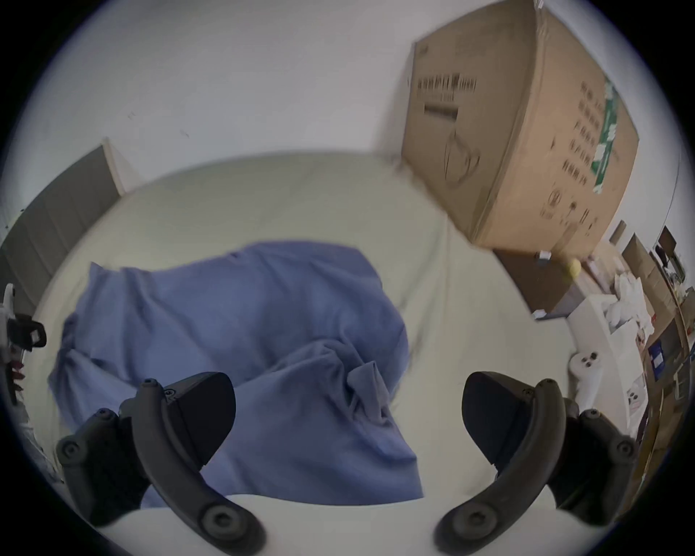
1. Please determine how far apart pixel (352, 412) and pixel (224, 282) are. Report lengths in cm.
21.3
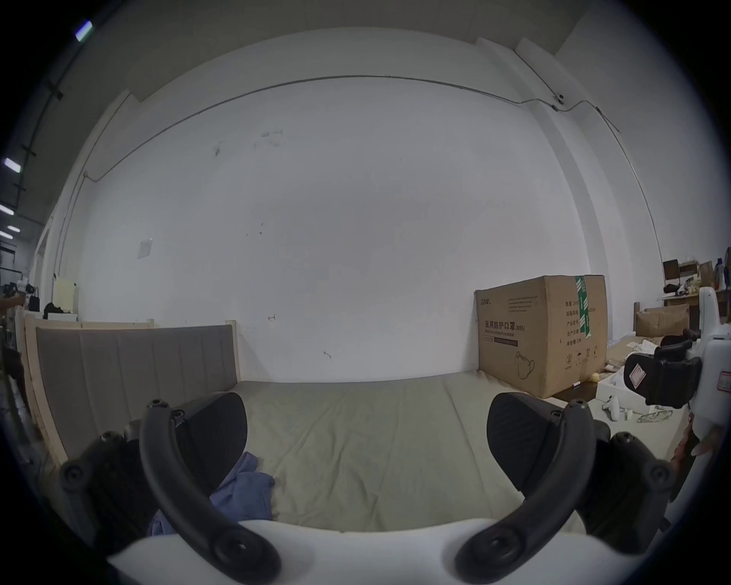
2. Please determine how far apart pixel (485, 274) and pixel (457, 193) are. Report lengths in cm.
58.7
